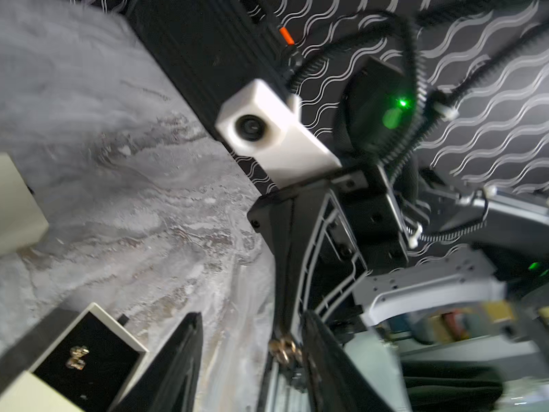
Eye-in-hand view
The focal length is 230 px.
- Tell me which of the point at (306,353) and the point at (287,286) is more distant from the lens.
- the point at (287,286)
- Measure the point at (148,121) to the point at (51,346), straight line. (in cm)
- 37.1 cm
- Which sits in front relative to the camera, the point at (51,346) or the point at (113,41)?
- the point at (51,346)
- dist the point at (287,286) to the point at (306,353)? (in cm)
- 3.9 cm
- Which one is deeper in the image, the point at (106,129) or the point at (148,121)?
- the point at (148,121)
